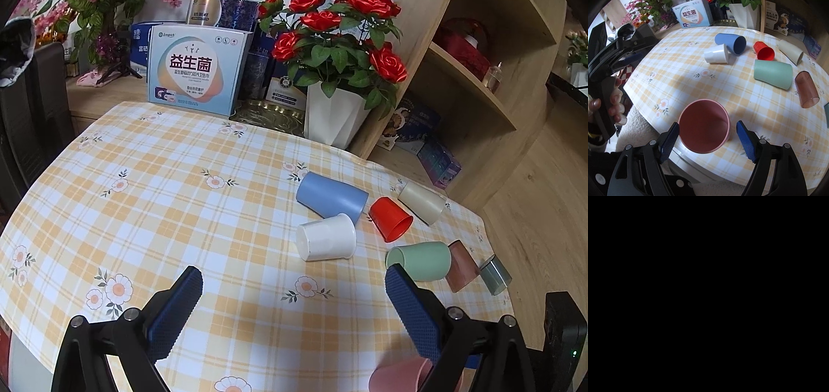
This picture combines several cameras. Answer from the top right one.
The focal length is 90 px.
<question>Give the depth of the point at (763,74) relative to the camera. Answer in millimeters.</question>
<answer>around 188 millimeters</answer>
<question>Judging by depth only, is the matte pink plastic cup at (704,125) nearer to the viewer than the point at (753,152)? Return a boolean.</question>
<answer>false</answer>
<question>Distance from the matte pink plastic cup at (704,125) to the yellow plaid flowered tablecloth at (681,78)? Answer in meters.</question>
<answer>around 0.183 meters</answer>
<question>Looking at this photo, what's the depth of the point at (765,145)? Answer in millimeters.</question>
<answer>around 65 millimeters</answer>
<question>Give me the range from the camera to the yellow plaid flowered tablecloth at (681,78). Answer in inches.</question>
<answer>around 11.6 inches</answer>
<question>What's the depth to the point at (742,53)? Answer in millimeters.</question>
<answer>around 278 millimeters</answer>
